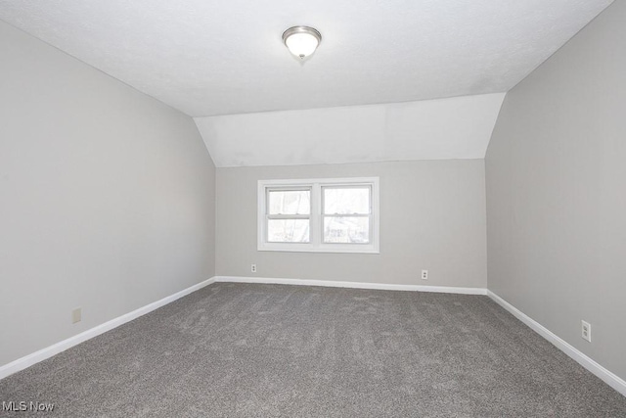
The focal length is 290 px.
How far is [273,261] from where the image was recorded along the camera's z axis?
4.66 metres

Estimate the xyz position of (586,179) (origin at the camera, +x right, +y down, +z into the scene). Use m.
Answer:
(1.97, -0.21, 2.12)

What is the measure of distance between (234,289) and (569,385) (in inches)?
145

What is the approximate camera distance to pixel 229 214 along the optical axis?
4770mm

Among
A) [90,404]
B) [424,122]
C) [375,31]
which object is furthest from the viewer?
[424,122]

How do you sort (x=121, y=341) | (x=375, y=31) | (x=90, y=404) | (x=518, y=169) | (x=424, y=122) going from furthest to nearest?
(x=424, y=122), (x=518, y=169), (x=121, y=341), (x=375, y=31), (x=90, y=404)

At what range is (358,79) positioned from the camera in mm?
2961

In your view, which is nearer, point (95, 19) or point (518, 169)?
point (95, 19)

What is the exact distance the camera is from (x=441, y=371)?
2090 millimetres

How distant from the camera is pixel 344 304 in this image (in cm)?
361

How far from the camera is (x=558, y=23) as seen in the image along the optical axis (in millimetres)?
2057

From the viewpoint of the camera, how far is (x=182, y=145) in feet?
12.9

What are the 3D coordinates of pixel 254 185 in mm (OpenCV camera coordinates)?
(-934, -377, 4711)

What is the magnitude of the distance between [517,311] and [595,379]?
1.15 m

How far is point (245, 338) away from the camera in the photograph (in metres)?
2.65

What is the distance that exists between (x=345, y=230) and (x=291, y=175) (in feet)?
3.97

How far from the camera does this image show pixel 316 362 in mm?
2225

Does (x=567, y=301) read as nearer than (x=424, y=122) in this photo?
Yes

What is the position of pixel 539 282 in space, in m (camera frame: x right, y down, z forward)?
(2.10, 0.68, 2.71)

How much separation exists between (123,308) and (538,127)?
14.4 feet

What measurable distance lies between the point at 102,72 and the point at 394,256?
13.3 ft

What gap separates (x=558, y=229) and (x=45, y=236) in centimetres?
409
